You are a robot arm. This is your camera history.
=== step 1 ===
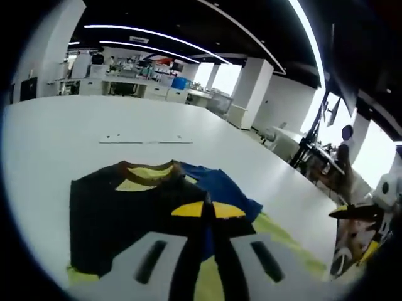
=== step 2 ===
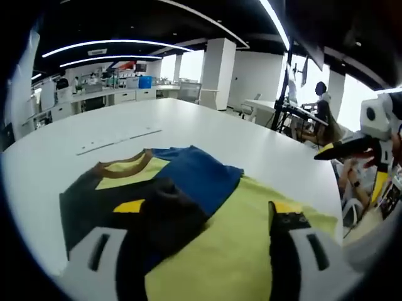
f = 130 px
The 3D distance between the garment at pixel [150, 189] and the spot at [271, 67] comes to 17.2 ft.
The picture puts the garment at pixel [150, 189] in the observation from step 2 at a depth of 0.6 ft.
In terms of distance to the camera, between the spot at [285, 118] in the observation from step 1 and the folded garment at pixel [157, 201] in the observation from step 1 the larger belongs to the spot at [285, 118] in the observation from step 1.
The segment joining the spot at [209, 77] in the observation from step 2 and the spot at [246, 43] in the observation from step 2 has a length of 6.4 ft.
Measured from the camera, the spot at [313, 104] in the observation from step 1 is 10.9 ft away.
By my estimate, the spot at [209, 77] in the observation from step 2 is 13.1 ft from the camera.
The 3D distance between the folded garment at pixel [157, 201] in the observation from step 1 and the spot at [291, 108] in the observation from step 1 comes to 17.0 ft.
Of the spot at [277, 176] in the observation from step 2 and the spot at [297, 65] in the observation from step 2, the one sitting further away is the spot at [297, 65] in the observation from step 2.
